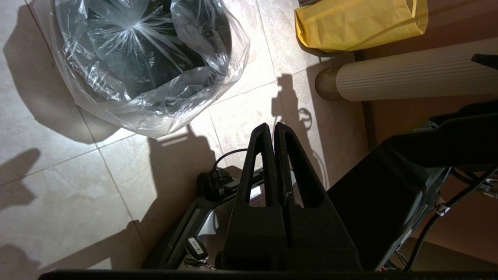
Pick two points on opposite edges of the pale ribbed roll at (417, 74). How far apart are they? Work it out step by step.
True size ≈ 14.1 cm
Opposite edges: (416, 51), (419, 97)
Apparent size = sqrt((419 - 416)^2 + (97 - 51)^2) = 46 px
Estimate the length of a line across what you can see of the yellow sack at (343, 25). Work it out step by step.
True size ≈ 43.8 cm
Opposite edges: (296, 25), (426, 25)
Apparent size = 426 - 296 = 130 px
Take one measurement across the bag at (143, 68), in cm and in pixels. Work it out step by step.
True size ≈ 24.8 cm
Opposite edges: (58, 68), (244, 68)
Apparent size = 244 - 58 = 186 px
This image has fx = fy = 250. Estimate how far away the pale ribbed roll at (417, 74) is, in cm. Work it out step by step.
Distance from the camera = focal length * true size / apparent size = 250 * 14.1 / 46 = 76.6 cm
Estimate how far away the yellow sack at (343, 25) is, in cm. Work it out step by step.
Distance from the camera = focal length * true size / apparent size = 250 * 43.8 / 130 = 84.2 cm
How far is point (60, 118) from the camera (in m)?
0.530
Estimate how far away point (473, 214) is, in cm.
103.5
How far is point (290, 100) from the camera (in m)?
0.969
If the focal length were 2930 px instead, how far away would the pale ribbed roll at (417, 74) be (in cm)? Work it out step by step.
Distance from the camera = focal length * true size / apparent size = 2930 * 14.1 / 46 = 898.1 cm
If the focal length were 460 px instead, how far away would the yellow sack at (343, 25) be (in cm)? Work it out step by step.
Distance from the camera = focal length * true size / apparent size = 460 * 43.8 / 130 = 155.0 cm
